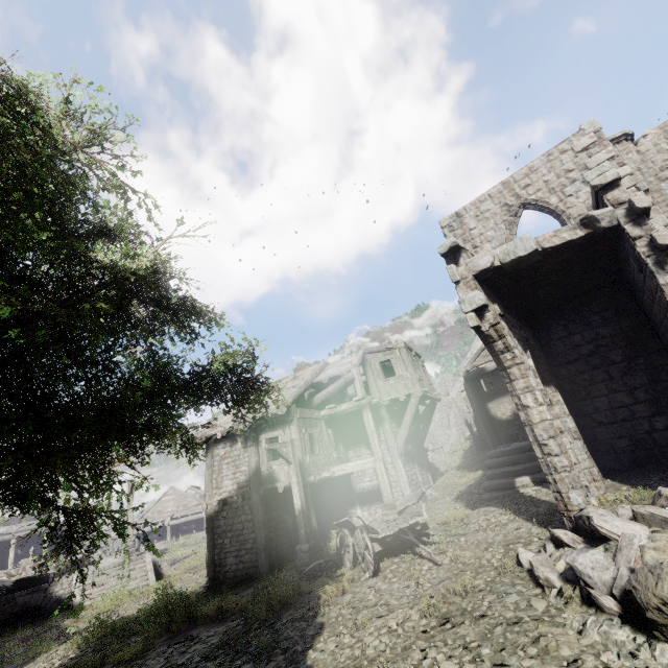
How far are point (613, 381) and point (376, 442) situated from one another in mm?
8999

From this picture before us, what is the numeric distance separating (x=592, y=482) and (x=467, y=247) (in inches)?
273

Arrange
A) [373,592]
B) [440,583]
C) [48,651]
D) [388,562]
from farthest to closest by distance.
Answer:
[48,651] → [388,562] → [373,592] → [440,583]

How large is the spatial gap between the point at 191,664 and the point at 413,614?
5101 millimetres

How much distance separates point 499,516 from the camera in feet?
32.3

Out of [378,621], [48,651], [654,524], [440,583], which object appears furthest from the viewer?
[48,651]

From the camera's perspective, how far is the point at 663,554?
3768 mm

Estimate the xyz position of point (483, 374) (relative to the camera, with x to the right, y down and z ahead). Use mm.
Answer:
(9564, 2566, 21328)

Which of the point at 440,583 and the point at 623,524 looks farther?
the point at 440,583

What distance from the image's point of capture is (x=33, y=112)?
10.6ft

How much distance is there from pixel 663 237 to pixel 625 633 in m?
6.40

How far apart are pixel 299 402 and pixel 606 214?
16.5 metres

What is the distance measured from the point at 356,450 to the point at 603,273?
43.1ft

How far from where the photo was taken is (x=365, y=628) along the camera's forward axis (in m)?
6.11

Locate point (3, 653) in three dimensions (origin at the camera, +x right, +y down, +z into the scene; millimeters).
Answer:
(-13607, 13177, 13758)

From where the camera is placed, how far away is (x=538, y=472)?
12.1 meters

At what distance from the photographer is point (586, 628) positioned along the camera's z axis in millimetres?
4281

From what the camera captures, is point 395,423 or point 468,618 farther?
point 395,423

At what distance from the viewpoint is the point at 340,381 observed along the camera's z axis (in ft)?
54.5

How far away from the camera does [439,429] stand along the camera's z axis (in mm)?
38781

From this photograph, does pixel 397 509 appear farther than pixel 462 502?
No

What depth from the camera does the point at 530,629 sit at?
4.67m

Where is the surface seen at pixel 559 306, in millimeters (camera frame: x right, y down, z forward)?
(7749, -948, 11453)
